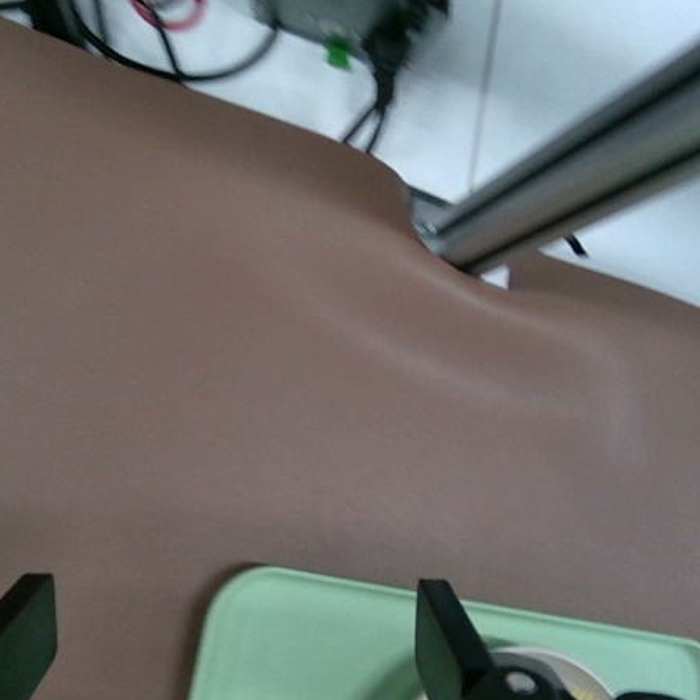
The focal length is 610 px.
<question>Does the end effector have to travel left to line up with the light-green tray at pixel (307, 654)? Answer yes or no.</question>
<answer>No.</answer>
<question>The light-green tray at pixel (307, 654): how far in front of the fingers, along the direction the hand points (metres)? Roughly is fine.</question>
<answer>0.16</answer>
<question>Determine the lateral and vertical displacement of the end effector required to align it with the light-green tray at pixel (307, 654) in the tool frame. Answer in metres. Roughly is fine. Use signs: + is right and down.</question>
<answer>0.03, 0.10</answer>
